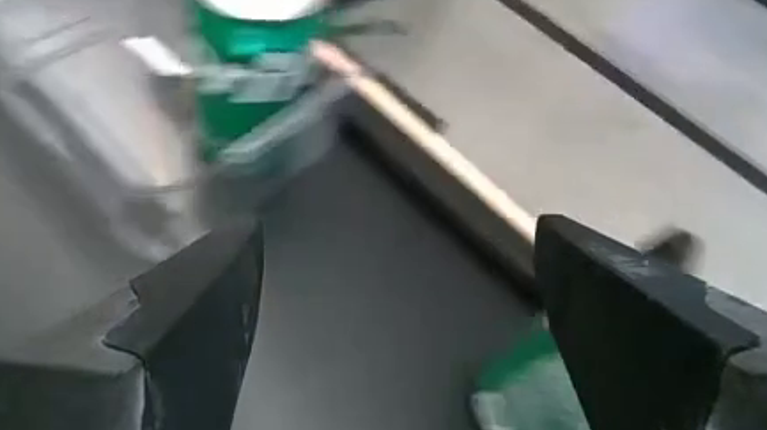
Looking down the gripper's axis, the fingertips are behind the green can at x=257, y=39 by 153 millimetres.
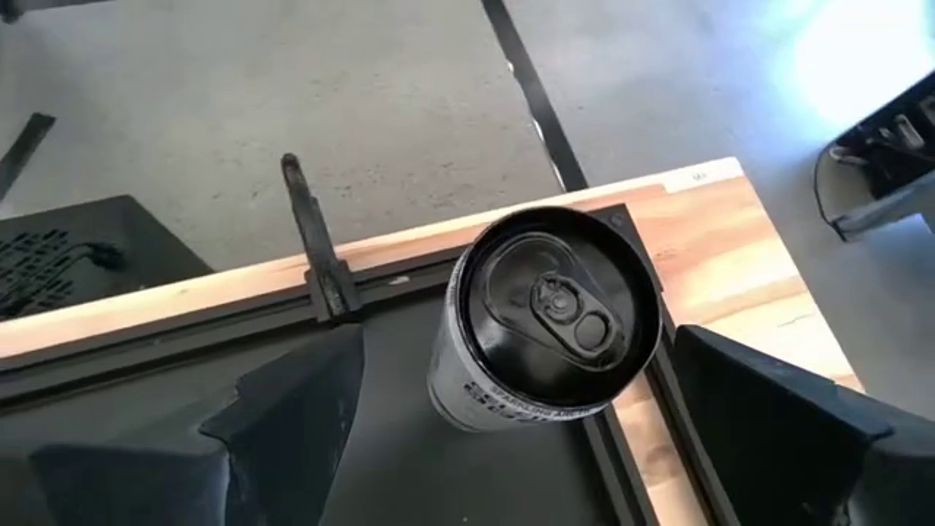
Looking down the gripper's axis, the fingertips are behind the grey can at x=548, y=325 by 11 millimetres.
